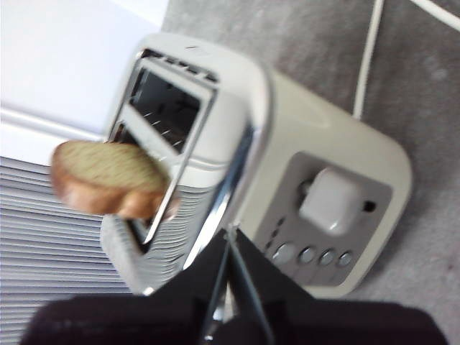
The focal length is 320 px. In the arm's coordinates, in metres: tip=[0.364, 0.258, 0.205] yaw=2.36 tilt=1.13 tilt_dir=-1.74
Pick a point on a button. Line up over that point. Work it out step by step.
Button: pixel (330, 202)
Where the gripper would land: (428, 279)
Gap right in the picture: about 0.015 m, after correcting for the viewing angle (in raw pixels, the point is left of the landing spot)
Gap up in the picture: about 0.022 m
Picture right, in the arm's axes = (cos(yaw), sin(yaw)) = (cos(2.36), sin(2.36)) = (-0.710, 0.704)
Picture up, in the arm's axes = (-sin(yaw), cos(yaw)) = (-0.704, -0.710)
Move = gap right * picture right + gap up * picture up = 0.015 * (-0.710, 0.704) + 0.022 * (-0.704, -0.710) = (-0.026, -0.005) m
Goal = tip + move = (0.364, 0.258) + (-0.026, -0.005) = (0.338, 0.253) m
Distance to move = sqrt((-0.026)^2 + (-0.005)^2) = 0.026 m
Lined up already (within 0.02 m)? 0.026 >= 0.02, so no
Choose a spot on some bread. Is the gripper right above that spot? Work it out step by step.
Bread: pixel (108, 177)
Where the gripper would land: (428, 279)
Gap right in the picture: about -0.108 m
Gap up in the picture: about 0.058 m
Picture right, in the arm's axes = (cos(yaw), sin(yaw)) = (cos(2.36), sin(2.36)) = (-0.710, 0.704)
Picture up, in the arm's axes = (-sin(yaw), cos(yaw)) = (-0.704, -0.710)
Move = gap right * picture right + gap up * picture up = -0.108 * (-0.710, 0.704) + 0.058 * (-0.704, -0.710) = (0.036, -0.117) m
Goal = tip + move = (0.364, 0.258) + (0.036, -0.117) = (0.400, 0.141) m
Distance to move = sqrt(0.036^2 + (-0.117)^2) = 0.122 m
Lined up (within 0.02 m)? 0.122 >= 0.02, so no
